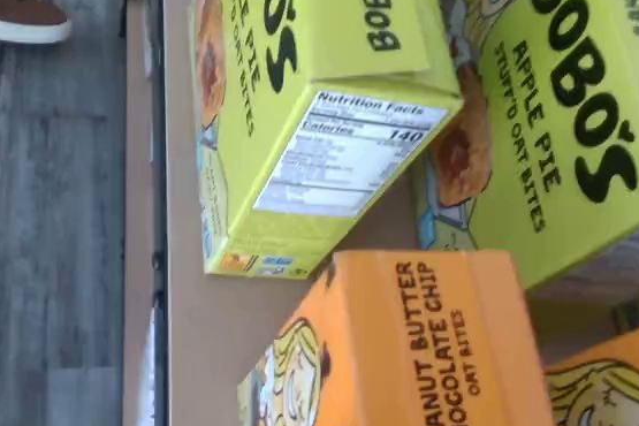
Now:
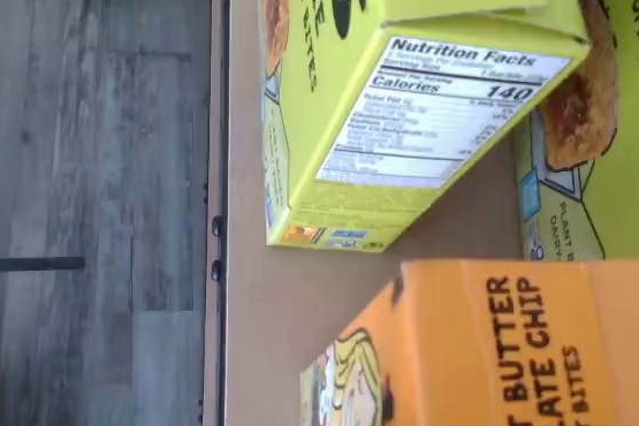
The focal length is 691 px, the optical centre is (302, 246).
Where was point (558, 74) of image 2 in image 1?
[441, 121]
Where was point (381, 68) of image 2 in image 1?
[309, 115]
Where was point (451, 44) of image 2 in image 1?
[362, 97]
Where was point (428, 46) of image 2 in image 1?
[345, 98]
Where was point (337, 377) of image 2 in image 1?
[278, 367]
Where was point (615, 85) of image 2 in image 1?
[488, 135]
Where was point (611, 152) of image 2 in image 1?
[488, 189]
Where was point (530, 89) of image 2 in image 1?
[421, 133]
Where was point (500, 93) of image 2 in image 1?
[399, 136]
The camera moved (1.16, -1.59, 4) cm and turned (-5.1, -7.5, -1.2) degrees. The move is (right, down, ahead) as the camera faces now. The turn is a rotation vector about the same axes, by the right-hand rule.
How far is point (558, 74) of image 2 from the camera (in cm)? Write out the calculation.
In image 1: (441, 121)
Lens distortion: small
Without the rotation = (441, 121) rotated by (5.1, 7.5, 1.2) degrees = (546, 54)
Parallax in y = 54 - 74 = -20 px
Pixels from centre = 54 - 246 = -192 px
Depth = (focal length · move down - pixels from centre · move ahead) / parallax = (691 · (-1.59) - (-192) · 4) / (-20) = (-1098.69 - (-768)) / (-20) = -330.69 / (-20) = 16.5 cm
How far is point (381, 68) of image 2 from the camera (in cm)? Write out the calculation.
In image 1: (309, 115)
Lens distortion: small
Without the rotation = (309, 115) rotated by (5.1, 7.5, 1.2) degrees = (405, 49)
Parallax in x = 405 - 381 = 24 px
Pixels from centre = 405 - 302 = 103 px
Depth = (focal length · move right - pixels from centre · move ahead) / parallax = (691 · 1.16 - 103 · 4) / 24 = (801.56 - 412) / 24 = 389.56 / 24 = 16.2 cm
